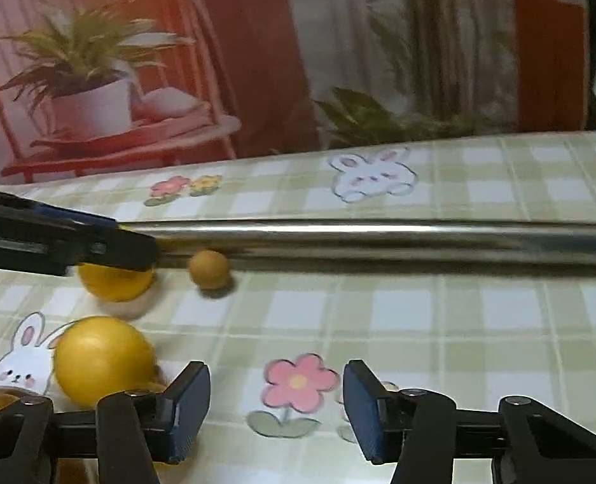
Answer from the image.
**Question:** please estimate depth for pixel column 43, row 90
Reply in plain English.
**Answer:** Relative to the camera, pixel column 43, row 90 sits at a depth of 25.3 in.

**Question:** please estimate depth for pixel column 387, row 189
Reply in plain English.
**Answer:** Relative to the camera, pixel column 387, row 189 sits at a depth of 14.8 in.

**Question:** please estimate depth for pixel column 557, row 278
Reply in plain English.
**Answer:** Relative to the camera, pixel column 557, row 278 sits at a depth of 10.3 in.

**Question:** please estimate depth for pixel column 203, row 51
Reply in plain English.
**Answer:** Relative to the camera, pixel column 203, row 51 sits at a depth of 23.3 in.

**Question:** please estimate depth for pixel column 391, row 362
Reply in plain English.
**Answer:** Relative to the camera, pixel column 391, row 362 sits at a depth of 9.6 in.

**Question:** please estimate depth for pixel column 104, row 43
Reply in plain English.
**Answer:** Relative to the camera, pixel column 104, row 43 sits at a depth of 23.2 in.

